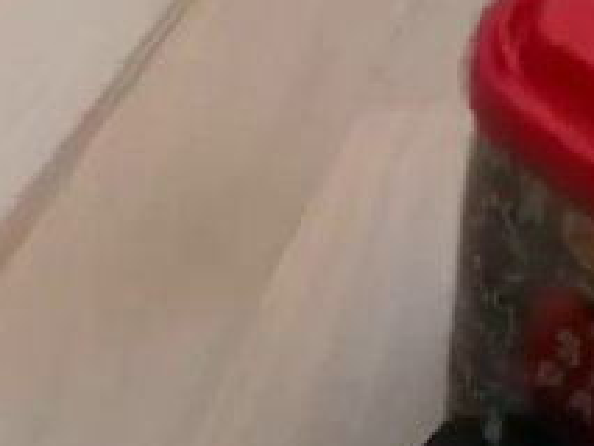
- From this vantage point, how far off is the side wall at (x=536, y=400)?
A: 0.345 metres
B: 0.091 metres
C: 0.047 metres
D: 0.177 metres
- B
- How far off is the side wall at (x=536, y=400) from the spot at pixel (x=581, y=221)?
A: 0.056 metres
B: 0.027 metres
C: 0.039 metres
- B
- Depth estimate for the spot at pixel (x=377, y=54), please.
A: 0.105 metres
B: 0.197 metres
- B
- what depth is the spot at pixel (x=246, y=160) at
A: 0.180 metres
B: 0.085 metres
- A
